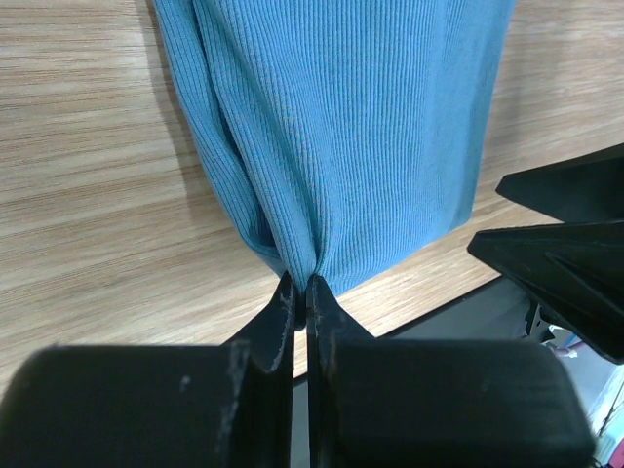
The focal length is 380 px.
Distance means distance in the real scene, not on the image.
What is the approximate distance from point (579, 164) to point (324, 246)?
148 millimetres

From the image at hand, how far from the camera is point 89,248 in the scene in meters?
0.129

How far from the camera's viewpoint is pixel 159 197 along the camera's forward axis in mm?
135

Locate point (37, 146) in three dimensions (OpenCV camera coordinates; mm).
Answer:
(-81, -26, 111)

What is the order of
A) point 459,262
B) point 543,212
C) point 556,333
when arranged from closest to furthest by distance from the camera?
point 543,212
point 459,262
point 556,333

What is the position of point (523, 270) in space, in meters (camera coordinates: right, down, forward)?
(0.102, 0.017, 0.184)

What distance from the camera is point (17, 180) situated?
4.39 inches

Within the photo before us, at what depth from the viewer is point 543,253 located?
6.77 inches

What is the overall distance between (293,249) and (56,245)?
7.9cm

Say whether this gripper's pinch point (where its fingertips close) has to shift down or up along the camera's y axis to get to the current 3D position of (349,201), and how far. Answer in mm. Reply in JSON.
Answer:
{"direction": "up", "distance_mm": 33}

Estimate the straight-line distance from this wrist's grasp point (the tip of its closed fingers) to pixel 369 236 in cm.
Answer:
3.6

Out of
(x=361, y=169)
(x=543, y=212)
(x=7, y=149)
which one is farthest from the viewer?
(x=543, y=212)

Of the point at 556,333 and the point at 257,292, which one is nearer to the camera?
the point at 257,292

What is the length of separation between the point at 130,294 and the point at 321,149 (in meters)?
0.090

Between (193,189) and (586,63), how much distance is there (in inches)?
10.46

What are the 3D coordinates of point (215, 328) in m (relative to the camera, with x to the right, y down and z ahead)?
(-0.043, 0.041, 0.170)

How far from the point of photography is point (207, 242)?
0.499 ft

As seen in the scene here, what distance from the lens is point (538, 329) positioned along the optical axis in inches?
14.12

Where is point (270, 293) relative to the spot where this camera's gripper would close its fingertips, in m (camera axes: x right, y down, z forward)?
(-0.017, 0.009, 0.030)

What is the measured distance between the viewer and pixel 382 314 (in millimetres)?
233

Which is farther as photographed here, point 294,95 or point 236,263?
point 236,263

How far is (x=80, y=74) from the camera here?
0.361 ft

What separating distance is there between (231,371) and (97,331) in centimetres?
13.1

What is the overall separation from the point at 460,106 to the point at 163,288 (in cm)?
16.1

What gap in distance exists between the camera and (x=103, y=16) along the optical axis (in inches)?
4.25

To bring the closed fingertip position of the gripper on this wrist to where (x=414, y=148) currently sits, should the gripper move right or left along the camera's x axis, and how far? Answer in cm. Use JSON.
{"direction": "right", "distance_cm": 4.9}

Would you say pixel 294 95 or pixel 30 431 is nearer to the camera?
pixel 30 431
